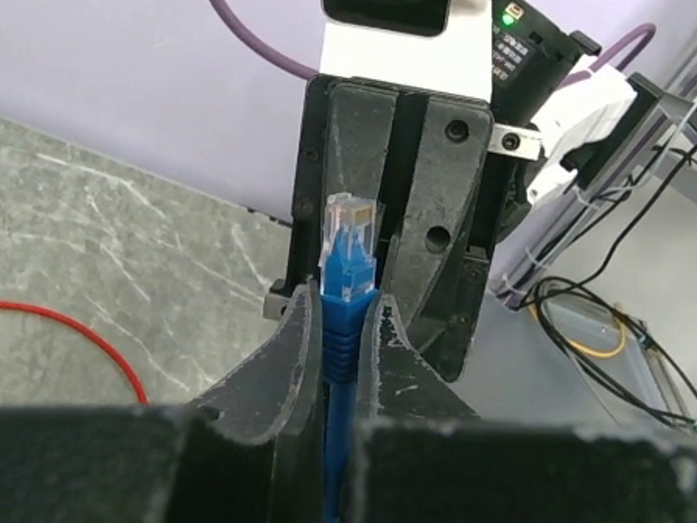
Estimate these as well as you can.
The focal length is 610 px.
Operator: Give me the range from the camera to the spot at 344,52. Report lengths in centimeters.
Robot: About 20.0 cm
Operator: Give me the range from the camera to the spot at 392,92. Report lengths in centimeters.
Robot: About 18.6 cm
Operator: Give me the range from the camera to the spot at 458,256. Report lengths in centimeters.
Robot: About 19.7 cm
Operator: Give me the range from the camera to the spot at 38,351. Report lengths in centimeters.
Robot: About 50.8 cm
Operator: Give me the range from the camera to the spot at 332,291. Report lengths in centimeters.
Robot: About 13.2 cm
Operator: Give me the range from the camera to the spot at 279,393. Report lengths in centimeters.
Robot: About 8.7 cm
